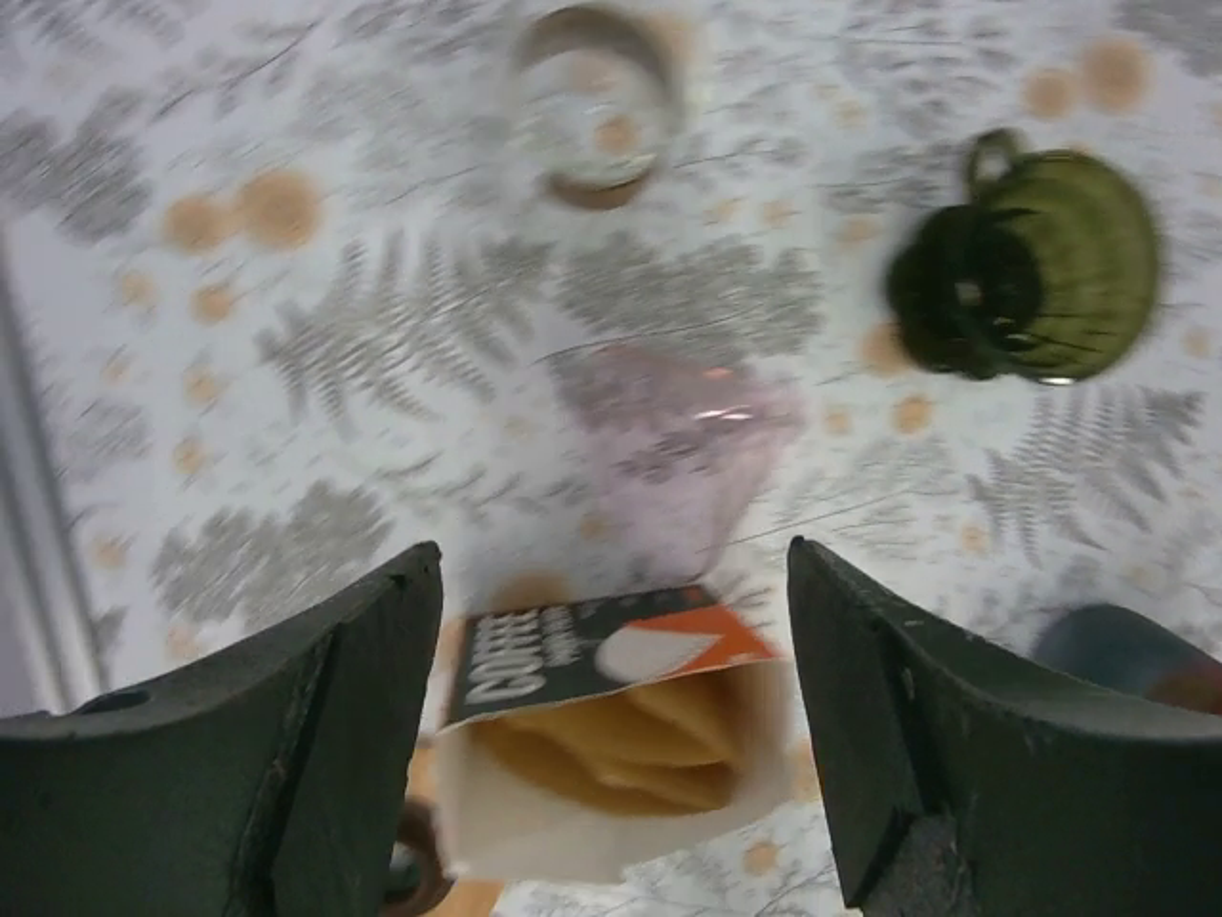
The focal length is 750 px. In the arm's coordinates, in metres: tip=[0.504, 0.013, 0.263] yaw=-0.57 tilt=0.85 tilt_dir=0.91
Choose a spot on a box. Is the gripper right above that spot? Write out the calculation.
Box: pixel (558, 654)
Spot straight below the gripper: (572, 487)
Error right in the image: about -0.010 m
Error up in the image: about -0.067 m
Image right, in the arm's axes = (cos(yaw), sin(yaw)) = (cos(-0.57), sin(-0.57)) = (0.842, -0.540)
Image up, in the arm's axes = (-sin(yaw), cos(yaw)) = (0.540, 0.842)
Move = error right * image right + error up * image up = -0.010 * (0.842, -0.540) + (-0.067) * (0.540, 0.842) = (-0.045, -0.051) m
New position = tip + move = (0.504, 0.013) + (-0.045, -0.051) = (0.459, -0.038) m
Distance to move = sqrt((-0.045)^2 + (-0.051)^2) = 0.068 m
Lined up (within 0.02 m)? 0.068 >= 0.02, so no
